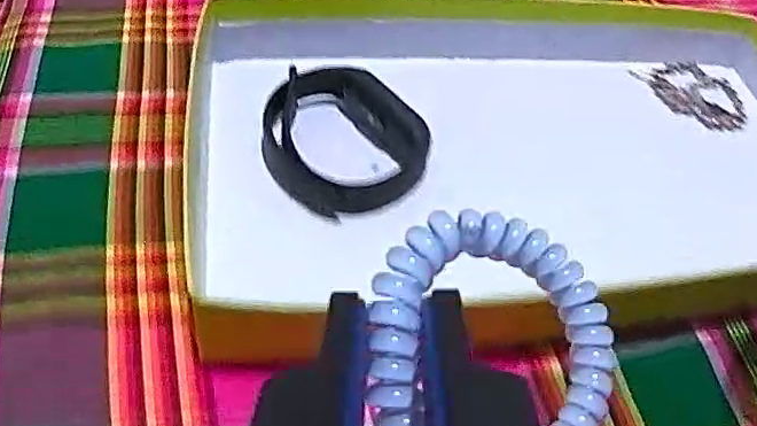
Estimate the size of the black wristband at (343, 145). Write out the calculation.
Real size ≈ 6.3 cm
Edges: (276, 89), (403, 195)
Apparent size = √((403 - 276)² + (195 - 89)²) = 165 px
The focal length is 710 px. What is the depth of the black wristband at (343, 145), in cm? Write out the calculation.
Distance from the camera = focal length · real size / apparent size = 710 · 6.3 / 165 = 27.1 cm
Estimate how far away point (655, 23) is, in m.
0.331
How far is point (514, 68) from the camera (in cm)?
32.5
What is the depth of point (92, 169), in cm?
24.5
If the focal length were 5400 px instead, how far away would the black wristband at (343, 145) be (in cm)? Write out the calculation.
Distance from the camera = focal length · real size / apparent size = 5400 · 6.3 / 165 = 206.2 cm
